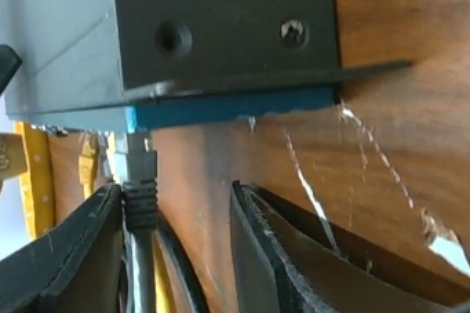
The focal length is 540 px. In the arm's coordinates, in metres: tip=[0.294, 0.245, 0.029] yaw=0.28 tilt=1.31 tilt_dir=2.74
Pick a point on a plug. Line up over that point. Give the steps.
Plug: pixel (133, 157)
Where the gripper would land: (175, 195)
Offset right in the image ≈ 0.002 m
Offset up in the image ≈ 0.012 m
Image right, in the arm's axes = (cos(yaw), sin(yaw)) = (cos(0.28), sin(0.28)) = (0.961, 0.276)
Image up, in the arm's axes = (-sin(yaw), cos(yaw)) = (-0.276, 0.961)
Move = offset right · image right + offset up · image up = 0.002 · (0.961, 0.276) + 0.012 · (-0.276, 0.961) = (-0.001, 0.012) m
Goal = tip + move = (0.294, 0.245) + (-0.001, 0.012) = (0.293, 0.257) m
Length of the move = √((-0.001)² + 0.012²) = 0.012 m
Lined up already (within 0.02 m)? 0.012 < 0.02, so yes
